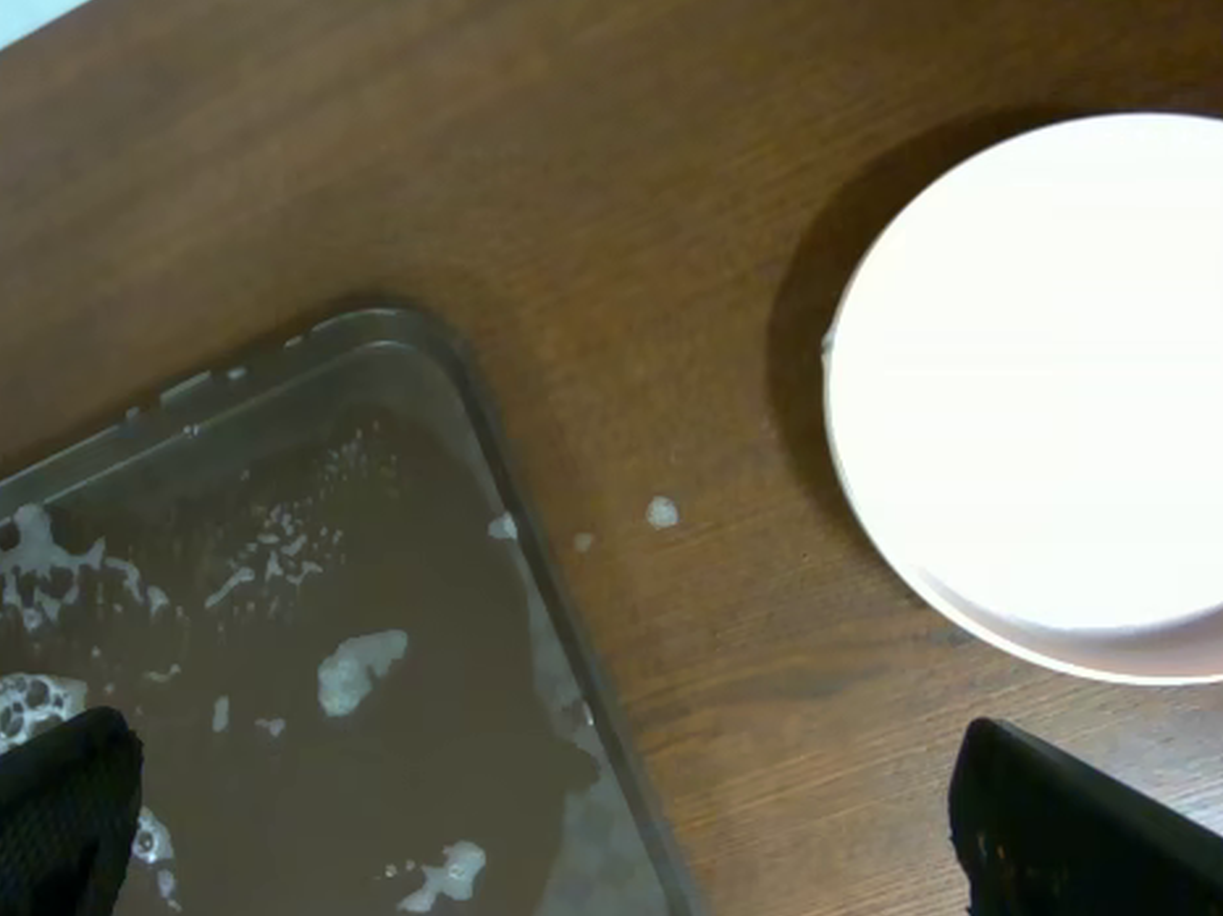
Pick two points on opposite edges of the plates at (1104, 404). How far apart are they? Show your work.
Physical size ≈ 19.3 cm
Endpoints: (1104, 116), (1104, 681)
Size in pixels = 681 - 116 = 565 px
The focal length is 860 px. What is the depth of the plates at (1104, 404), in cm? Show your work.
Depth = focal length × physical size / size in pixels = 860 × 19.3 / 565 = 29.4 cm
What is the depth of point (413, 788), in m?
0.326
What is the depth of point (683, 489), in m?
0.327
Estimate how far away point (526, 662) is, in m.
0.325
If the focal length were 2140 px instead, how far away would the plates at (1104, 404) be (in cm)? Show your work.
Depth = focal length × physical size / size in pixels = 2140 × 19.3 / 565 = 73.1 cm
